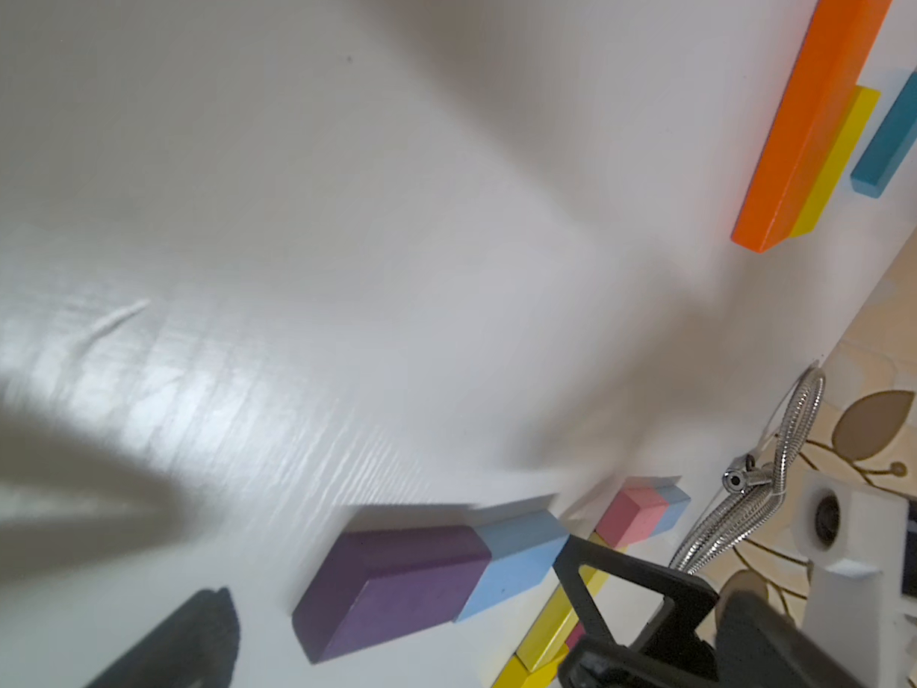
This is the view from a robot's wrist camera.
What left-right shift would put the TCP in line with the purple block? Left 0.024 m.
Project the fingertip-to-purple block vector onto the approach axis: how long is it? Around 0.029 m.
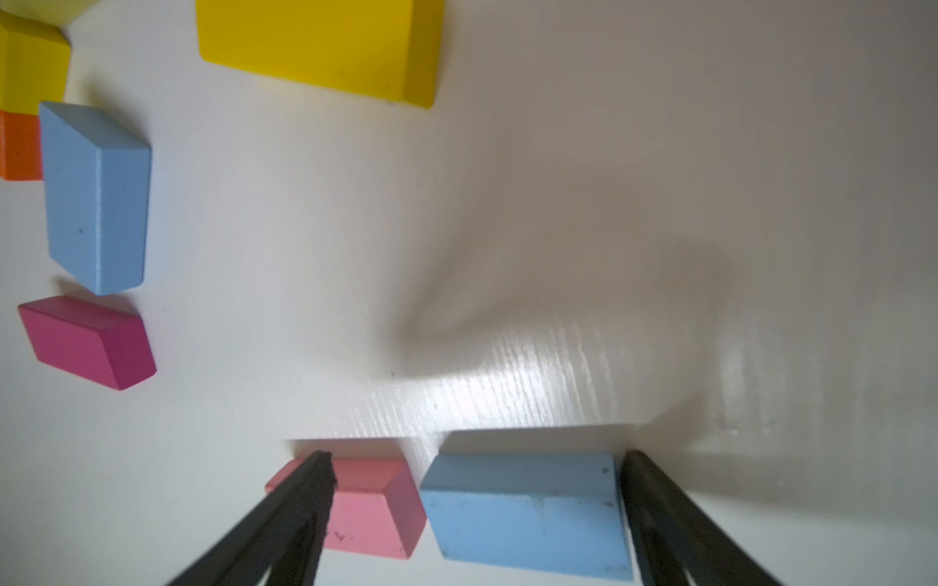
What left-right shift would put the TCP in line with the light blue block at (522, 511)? Right 0.014 m.
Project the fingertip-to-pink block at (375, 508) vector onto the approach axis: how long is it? Around 0.006 m.
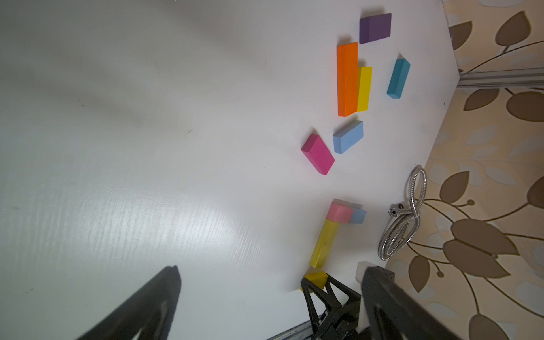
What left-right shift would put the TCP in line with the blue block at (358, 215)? Right 0.179 m.
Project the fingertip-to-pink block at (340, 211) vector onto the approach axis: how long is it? Around 0.215 m.
